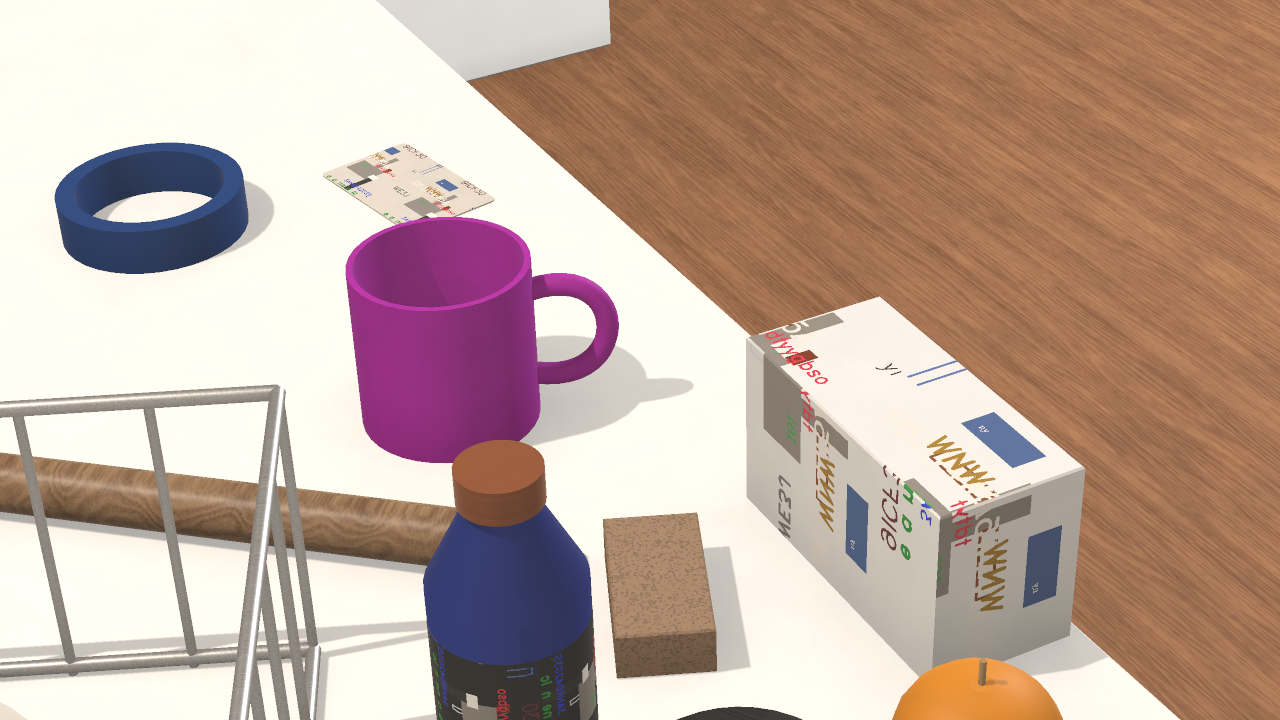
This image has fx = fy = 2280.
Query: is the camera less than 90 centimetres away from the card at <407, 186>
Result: no
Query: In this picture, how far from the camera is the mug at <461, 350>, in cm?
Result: About 96.1 centimetres from the camera.
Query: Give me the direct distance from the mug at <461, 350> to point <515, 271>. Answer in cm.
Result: Estimated: 6.1 centimetres.
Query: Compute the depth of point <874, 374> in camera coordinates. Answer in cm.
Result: Its depth is about 89.2 centimetres.
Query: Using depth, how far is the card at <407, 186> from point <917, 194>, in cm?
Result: I get 145.2 centimetres.
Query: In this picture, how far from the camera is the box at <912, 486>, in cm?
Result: The camera is 82.9 centimetres from the box at <912, 486>.
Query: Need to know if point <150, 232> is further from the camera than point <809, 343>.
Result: yes
